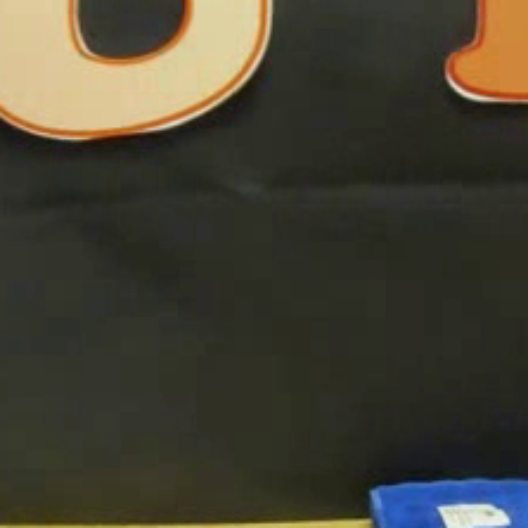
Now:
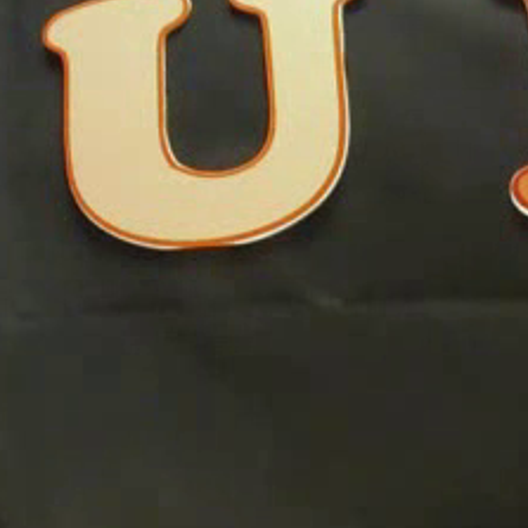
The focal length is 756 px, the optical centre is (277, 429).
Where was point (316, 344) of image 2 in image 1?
[237, 237]
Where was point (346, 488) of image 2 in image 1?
[274, 392]
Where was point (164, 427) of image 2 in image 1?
[79, 331]
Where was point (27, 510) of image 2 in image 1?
out of view
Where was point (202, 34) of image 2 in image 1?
out of view
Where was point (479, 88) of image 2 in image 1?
out of view
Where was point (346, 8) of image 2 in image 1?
out of view
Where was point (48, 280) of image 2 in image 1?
out of view
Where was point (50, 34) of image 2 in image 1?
out of view
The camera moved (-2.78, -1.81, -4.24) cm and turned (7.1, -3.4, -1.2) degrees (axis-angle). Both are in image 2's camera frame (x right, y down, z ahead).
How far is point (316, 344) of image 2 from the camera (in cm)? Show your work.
Same point in image 1: (237, 237)
Lens distortion: too large to triangulate
Depth by eye ≈ 66.6 cm
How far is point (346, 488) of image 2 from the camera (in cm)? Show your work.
Same point in image 1: (274, 392)
Lens distortion: too large to triangulate
Depth by eye ≈ 68.7 cm
